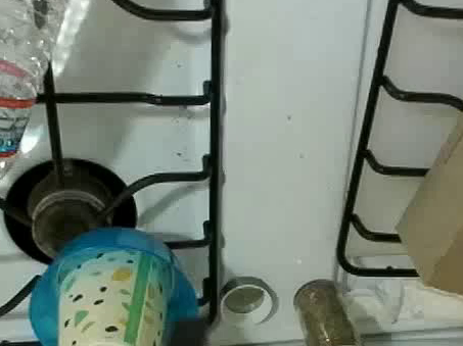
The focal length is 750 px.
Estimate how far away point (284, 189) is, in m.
0.588
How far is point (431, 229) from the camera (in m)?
0.525
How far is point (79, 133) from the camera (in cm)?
55.3
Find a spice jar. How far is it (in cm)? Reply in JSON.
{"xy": [327, 325], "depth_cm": 59.6}
